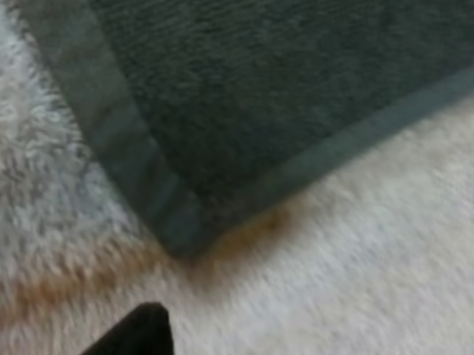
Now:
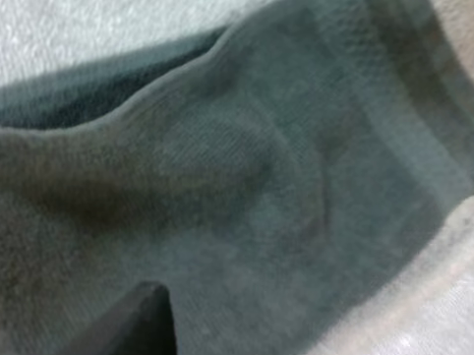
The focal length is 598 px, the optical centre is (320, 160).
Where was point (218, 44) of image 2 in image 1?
out of view
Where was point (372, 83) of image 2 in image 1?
out of view
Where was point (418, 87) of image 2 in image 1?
out of view
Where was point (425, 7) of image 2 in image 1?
out of view
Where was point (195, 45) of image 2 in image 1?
out of view
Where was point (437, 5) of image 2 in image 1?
out of view
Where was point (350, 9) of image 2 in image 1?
out of view
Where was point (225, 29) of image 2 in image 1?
out of view
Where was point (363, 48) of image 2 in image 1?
out of view
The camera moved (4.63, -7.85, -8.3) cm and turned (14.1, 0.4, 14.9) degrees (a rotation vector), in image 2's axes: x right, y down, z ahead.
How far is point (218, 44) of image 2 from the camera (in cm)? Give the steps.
In image 1: out of view, so can't triangulate
Depth ≈ 26.8 cm
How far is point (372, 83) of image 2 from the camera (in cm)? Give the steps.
In image 1: out of view, so can't triangulate
Depth ≈ 32.2 cm
